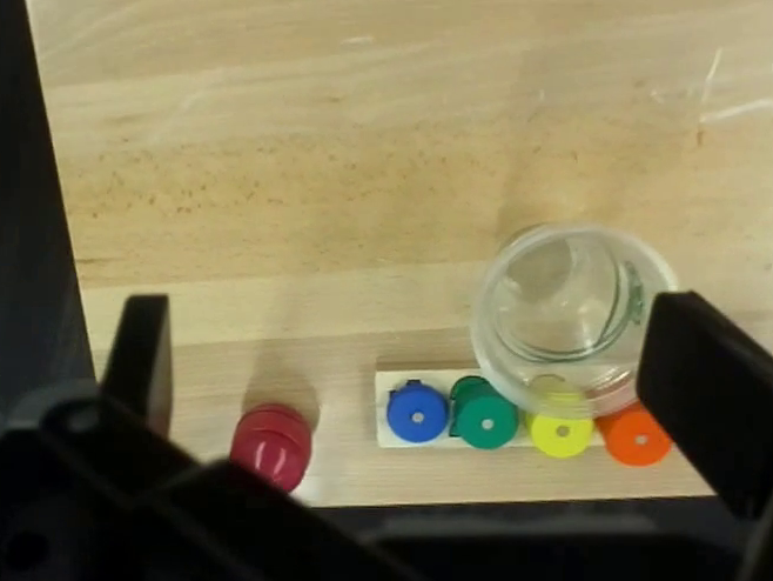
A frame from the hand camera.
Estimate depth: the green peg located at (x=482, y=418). 20.3 inches.
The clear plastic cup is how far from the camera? 20.6 inches.
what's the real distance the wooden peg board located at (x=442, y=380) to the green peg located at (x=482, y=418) 1.4 inches.
